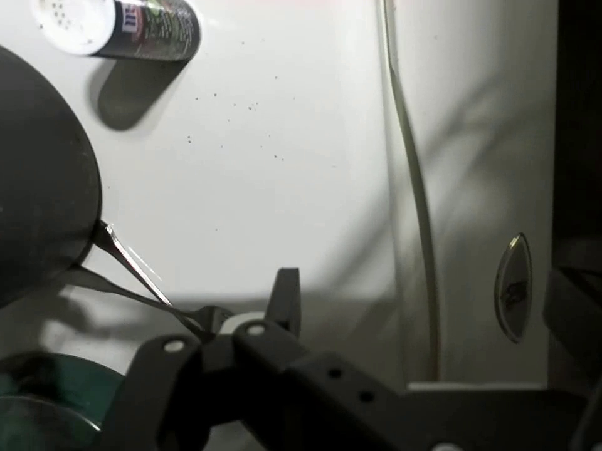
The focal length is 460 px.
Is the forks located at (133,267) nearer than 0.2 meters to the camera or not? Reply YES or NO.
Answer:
NO.
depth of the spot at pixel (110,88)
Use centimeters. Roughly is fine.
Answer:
32 centimeters.
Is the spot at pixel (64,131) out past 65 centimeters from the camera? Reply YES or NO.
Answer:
NO.
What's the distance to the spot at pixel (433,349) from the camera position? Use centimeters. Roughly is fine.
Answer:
34 centimeters.
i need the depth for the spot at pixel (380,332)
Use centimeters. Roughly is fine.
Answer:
33 centimeters.
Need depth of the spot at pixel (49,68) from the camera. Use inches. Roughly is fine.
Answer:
13 inches.
